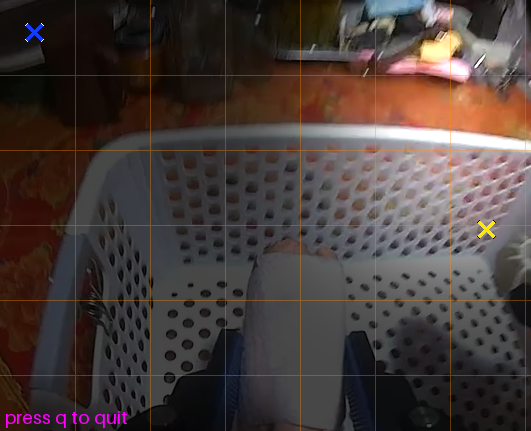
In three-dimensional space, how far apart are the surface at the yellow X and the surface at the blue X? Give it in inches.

20.8

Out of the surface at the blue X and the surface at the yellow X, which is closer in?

surface at the yellow X

